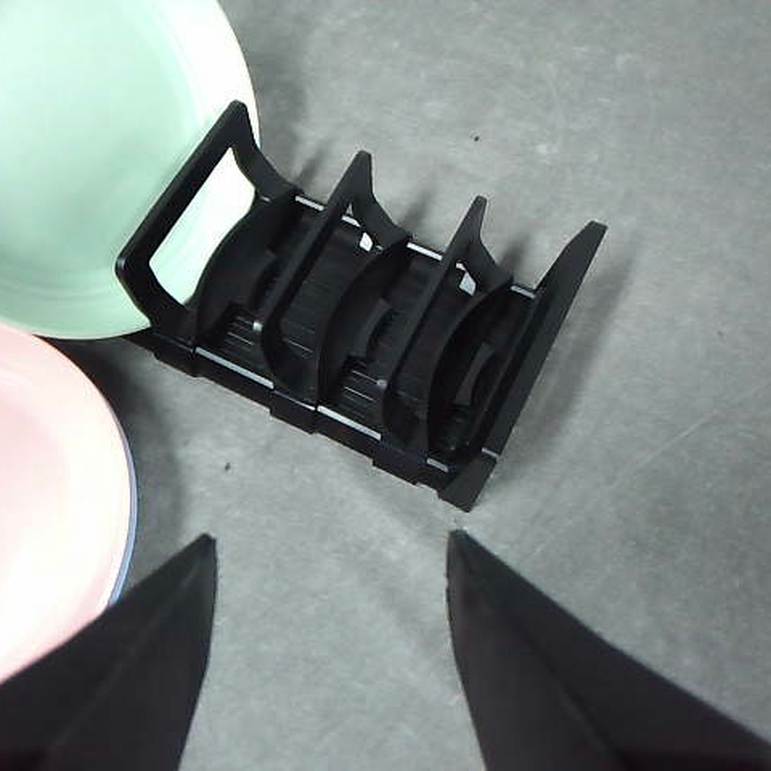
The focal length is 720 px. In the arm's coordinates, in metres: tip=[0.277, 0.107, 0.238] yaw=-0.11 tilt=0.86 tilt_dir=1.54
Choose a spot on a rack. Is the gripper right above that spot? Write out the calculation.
Rack: at (363, 338)
Going straight down, the gripper lands at: (365, 685)
Gap right in the picture: about 0.001 m
Gap up in the picture: about 0.157 m
Picture right, in the arm's axes = (cos(yaw), sin(yaw)) = (cos(-0.11), sin(-0.11)) = (0.994, -0.110)
Picture up, in the arm's axes = (-sin(yaw), cos(yaw)) = (0.110, 0.994)
Move = gap right * picture right + gap up * picture up = 0.001 * (0.994, -0.110) + 0.157 * (0.110, 0.994) = (0.018, 0.156) m
Goal = tip + move = (0.277, 0.107) + (0.018, 0.156) = (0.295, 0.263) m
Distance to move = sqrt(0.018^2 + 0.156^2) = 0.157 m
Lined up (within 0.02 m)? 0.157 >= 0.02, so no
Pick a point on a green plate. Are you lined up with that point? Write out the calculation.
Green plate: at (10, 145)
Going straight down, the gripper lands at: (365, 685)
Gap right in the picture: about -0.156 m
Gap up in the picture: about 0.216 m
Picture right, in the arm's axes = (cos(yaw), sin(yaw)) = (cos(-0.11), sin(-0.11)) = (0.994, -0.110)
Picture up, in the arm's axes = (-sin(yaw), cos(yaw)) = (0.110, 0.994)
Move = gap right * picture right + gap up * picture up = -0.156 * (0.994, -0.110) + 0.216 * (0.110, 0.994) = (-0.131, 0.232) m
Goal = tip + move = (0.277, 0.107) + (-0.131, 0.232) = (0.146, 0.339) m
Distance to move = sqrt((-0.131)^2 + 0.232^2) = 0.266 m
Lined up (within 0.02 m)? 0.266 >= 0.02, so no
